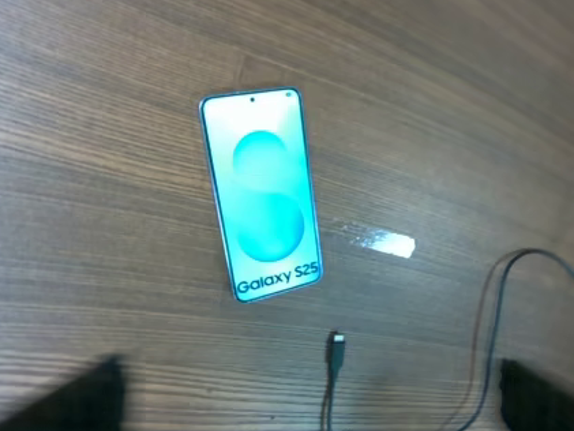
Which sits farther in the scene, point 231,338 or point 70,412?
point 231,338

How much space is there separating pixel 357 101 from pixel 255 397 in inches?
9.64

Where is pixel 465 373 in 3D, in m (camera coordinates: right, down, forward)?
(0.184, 0.162, 0.438)

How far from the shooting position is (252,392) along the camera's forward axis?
1.143 feet

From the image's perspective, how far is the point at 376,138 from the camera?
348mm

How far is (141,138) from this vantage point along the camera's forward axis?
0.285 metres

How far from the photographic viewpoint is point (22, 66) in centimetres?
25.6

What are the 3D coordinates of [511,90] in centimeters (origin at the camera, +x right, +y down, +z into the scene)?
(20.7, -11.5, 39.2)

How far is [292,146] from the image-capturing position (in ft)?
1.037

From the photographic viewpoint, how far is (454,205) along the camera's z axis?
391 millimetres

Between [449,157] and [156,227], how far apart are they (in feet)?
0.817

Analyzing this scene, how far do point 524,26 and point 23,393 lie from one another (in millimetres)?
483

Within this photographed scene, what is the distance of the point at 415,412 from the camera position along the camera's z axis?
421mm

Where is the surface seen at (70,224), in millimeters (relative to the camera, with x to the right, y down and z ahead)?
(-131, 6, 279)

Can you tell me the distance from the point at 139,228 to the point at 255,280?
88 millimetres

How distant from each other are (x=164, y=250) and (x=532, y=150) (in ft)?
1.156

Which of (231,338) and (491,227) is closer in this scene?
(231,338)

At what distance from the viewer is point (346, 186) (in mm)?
346

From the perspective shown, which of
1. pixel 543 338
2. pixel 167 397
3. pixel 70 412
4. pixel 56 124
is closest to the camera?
pixel 70 412

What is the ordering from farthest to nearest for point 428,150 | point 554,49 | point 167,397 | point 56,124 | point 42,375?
point 554,49, point 428,150, point 167,397, point 42,375, point 56,124

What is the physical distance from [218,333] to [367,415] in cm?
17.2

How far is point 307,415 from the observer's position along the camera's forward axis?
1.224ft

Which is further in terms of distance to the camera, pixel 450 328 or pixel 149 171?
pixel 450 328
